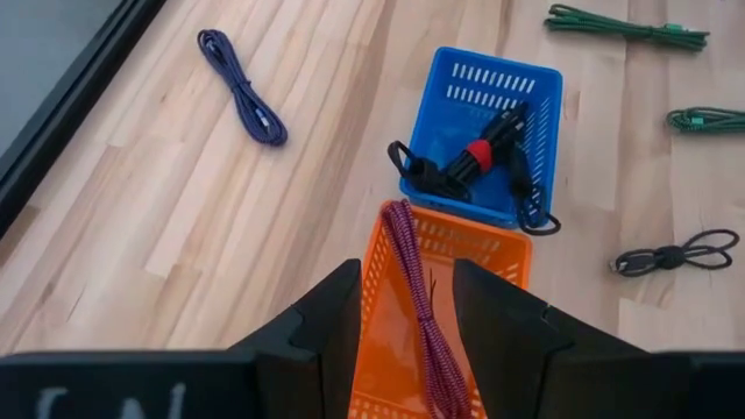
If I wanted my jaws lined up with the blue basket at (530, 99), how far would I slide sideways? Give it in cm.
13.6 cm right.
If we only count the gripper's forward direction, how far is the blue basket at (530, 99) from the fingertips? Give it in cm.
Around 27.5 cm.
